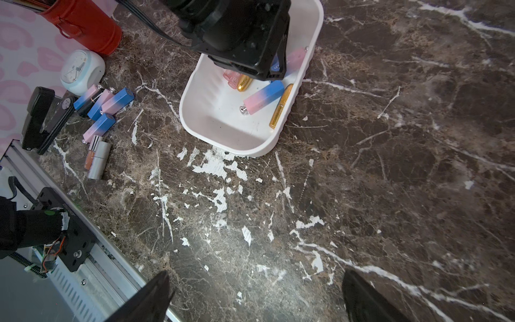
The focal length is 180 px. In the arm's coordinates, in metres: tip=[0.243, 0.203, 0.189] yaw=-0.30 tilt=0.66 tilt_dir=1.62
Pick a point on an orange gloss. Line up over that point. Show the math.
Orange gloss: pixel (89, 160)
Going straight down, the gripper lands at: (288, 216)
Error right in the image ≈ -0.403 m
Error up in the image ≈ 0.091 m
Image right, in the arm's axes = (cos(yaw), sin(yaw)) = (cos(-0.30), sin(-0.30)) = (0.955, -0.296)
Image up, in the arm's axes = (-sin(yaw), cos(yaw)) = (0.296, 0.955)
Move = error right × image right + error up × image up = -0.403 × (0.955, -0.296) + 0.091 × (0.296, 0.955) = (-0.358, 0.206) m
Goal = tip + move = (0.243, 0.203) + (-0.358, 0.206) = (-0.115, 0.409) m
Distance to move = √((-0.358)² + 0.206²) = 0.413 m
Lined up before the move (within 0.02 m)? 0.413 ≥ 0.02, so no
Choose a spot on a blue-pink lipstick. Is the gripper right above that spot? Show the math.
Blue-pink lipstick: pixel (263, 97)
Going straight down, the gripper lands at: (288, 216)
Error right in the image ≈ -0.036 m
Error up in the image ≈ 0.176 m
Image right, in the arm's axes = (cos(yaw), sin(yaw)) = (cos(-0.30), sin(-0.30)) = (0.955, -0.296)
Image up, in the arm's axes = (-sin(yaw), cos(yaw)) = (0.296, 0.955)
Move = error right × image right + error up × image up = -0.036 × (0.955, -0.296) + 0.176 × (0.296, 0.955) = (0.018, 0.179) m
Goal = tip + move = (0.243, 0.203) + (0.018, 0.179) = (0.261, 0.382) m
Distance to move = √(0.018² + 0.179²) = 0.180 m
Lined up (within 0.02 m)? 0.180 ≥ 0.02, so no
